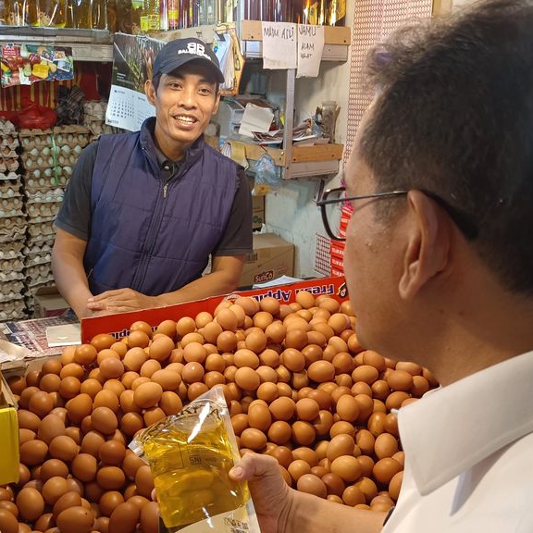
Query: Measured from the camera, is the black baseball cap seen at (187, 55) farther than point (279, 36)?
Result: no
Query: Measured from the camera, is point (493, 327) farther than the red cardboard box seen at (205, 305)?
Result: no
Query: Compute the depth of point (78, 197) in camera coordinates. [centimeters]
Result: It's about 287.1 cm away.
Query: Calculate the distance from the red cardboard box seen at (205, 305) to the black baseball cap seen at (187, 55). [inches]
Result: 32.3 in or so.
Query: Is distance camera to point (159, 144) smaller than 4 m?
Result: yes
